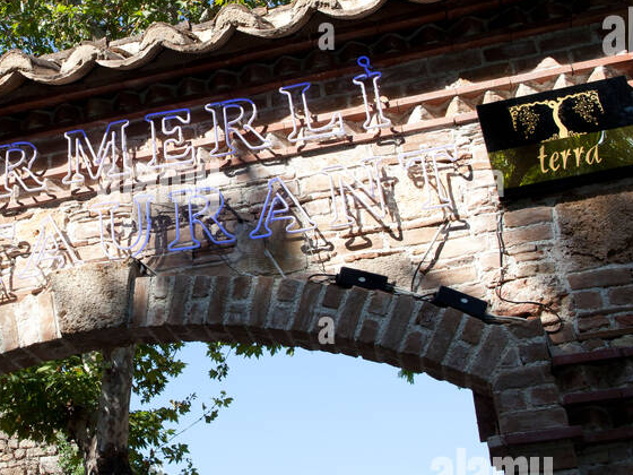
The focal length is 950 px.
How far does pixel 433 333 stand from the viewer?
455 cm

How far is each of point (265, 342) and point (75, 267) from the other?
112 cm

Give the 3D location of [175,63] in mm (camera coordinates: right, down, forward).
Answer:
(-781, -967, 5224)

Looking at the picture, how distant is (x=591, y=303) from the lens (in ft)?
15.0

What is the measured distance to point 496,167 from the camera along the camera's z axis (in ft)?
16.1

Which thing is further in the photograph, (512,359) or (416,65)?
(416,65)

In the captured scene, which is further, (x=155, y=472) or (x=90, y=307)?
(x=155, y=472)

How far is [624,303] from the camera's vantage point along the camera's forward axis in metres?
4.54

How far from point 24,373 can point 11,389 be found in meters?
0.22

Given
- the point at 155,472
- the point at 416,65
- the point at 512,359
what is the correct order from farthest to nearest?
the point at 155,472, the point at 416,65, the point at 512,359

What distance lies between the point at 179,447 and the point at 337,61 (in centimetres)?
547

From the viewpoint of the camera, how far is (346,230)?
16.1 ft

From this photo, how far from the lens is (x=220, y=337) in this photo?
493cm

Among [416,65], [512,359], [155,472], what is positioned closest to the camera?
[512,359]

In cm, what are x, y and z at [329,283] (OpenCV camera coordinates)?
(6, 23, 474)

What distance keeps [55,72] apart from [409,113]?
6.50ft

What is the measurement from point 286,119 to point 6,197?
66.8 inches

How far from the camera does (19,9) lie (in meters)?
9.95

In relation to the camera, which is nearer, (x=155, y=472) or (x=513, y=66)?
(x=513, y=66)

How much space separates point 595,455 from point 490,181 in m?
1.39

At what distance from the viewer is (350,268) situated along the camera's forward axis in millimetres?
4737

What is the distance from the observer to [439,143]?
5.07 meters

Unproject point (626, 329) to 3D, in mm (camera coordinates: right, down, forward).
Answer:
(1349, 408, 4486)
